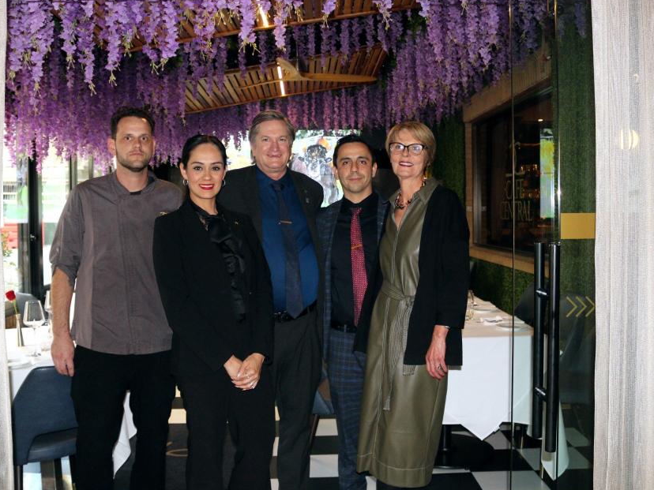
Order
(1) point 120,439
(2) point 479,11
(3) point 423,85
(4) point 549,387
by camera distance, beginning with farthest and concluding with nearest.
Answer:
(3) point 423,85, (2) point 479,11, (1) point 120,439, (4) point 549,387

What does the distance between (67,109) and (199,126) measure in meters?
2.67

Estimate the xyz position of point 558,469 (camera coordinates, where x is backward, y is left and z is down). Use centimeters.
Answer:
(-182, -69, 67)

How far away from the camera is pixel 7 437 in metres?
1.56

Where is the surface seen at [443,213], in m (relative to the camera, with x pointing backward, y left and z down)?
(-2.20, -0.42, -0.12)

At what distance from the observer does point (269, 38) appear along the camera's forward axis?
534 cm

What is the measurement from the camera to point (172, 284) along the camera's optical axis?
6.99 feet

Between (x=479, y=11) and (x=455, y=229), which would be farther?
(x=479, y=11)

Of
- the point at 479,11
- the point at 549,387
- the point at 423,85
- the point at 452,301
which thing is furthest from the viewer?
the point at 423,85

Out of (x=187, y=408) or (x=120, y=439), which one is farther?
(x=120, y=439)

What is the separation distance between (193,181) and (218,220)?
172 millimetres

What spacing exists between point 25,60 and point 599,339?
3735mm

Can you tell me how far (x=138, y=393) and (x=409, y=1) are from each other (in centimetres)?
310

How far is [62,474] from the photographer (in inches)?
123

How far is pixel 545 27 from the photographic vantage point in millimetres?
1885

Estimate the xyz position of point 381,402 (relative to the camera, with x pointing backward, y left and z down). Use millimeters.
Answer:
(-2236, -203, 586)

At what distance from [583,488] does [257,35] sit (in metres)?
4.47

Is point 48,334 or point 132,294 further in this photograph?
point 48,334

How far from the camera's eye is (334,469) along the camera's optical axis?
317 cm

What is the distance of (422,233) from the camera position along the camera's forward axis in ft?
7.23

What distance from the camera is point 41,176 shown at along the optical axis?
7.31 m

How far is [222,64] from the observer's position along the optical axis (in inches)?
220

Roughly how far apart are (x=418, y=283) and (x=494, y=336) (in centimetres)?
105
